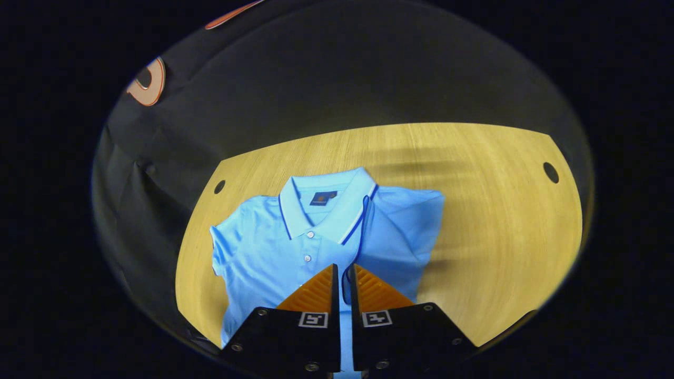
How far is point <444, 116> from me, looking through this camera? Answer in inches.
~9.6 in

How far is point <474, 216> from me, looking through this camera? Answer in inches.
~6.4 in

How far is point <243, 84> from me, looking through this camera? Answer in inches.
~8.1 in

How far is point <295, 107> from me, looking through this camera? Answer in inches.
~11.1 in

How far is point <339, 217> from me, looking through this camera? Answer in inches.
~8.8 in

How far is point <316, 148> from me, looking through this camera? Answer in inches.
~13.6 in

